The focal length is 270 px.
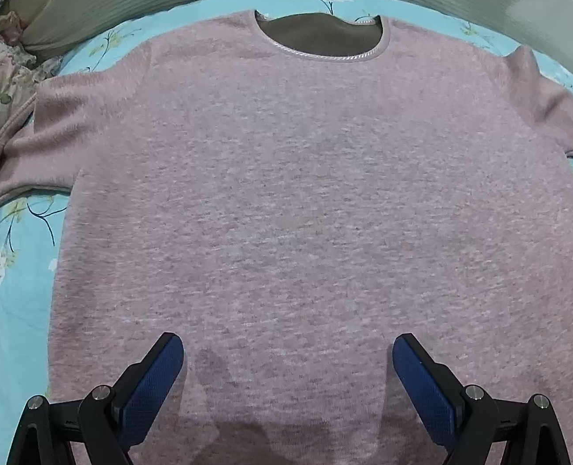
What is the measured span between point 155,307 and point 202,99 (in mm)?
171

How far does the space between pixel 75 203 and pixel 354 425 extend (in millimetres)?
223

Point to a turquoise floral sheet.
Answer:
[7, 280]

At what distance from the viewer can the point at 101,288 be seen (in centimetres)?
13.7

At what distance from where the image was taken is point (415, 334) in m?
0.12

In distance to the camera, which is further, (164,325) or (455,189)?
(455,189)

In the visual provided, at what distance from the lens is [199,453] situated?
94mm

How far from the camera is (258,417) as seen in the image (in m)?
0.10

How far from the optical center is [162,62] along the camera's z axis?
0.756 ft

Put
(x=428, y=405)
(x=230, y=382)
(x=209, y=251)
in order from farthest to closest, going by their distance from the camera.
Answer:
(x=209, y=251) > (x=230, y=382) > (x=428, y=405)

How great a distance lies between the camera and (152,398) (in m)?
0.07

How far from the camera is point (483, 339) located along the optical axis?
0.11 meters

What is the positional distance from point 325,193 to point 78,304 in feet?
0.57

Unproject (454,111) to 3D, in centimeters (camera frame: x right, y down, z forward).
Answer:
(16.2, -12.2, 20.9)

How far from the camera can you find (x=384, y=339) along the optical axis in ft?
0.39

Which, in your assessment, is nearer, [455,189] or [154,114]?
[455,189]

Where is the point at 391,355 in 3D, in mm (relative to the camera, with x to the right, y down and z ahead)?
(51, 58, 115)

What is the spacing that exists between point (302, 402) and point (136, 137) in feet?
0.71
